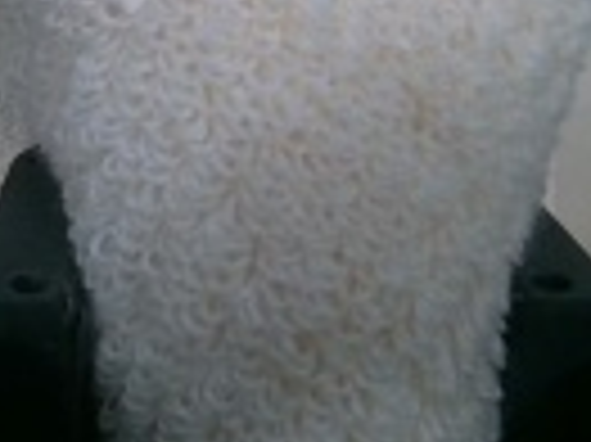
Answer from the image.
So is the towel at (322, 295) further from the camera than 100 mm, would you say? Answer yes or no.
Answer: no
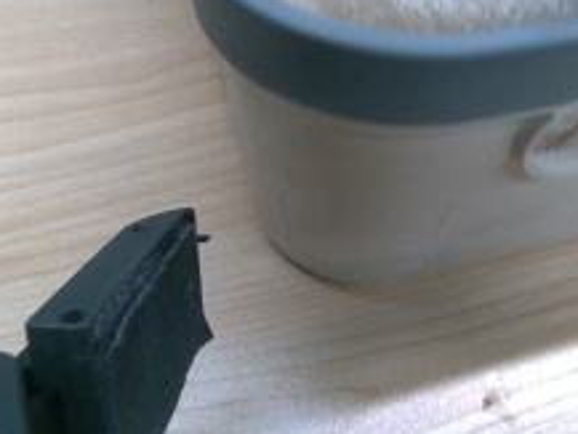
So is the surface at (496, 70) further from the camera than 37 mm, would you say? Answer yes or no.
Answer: yes
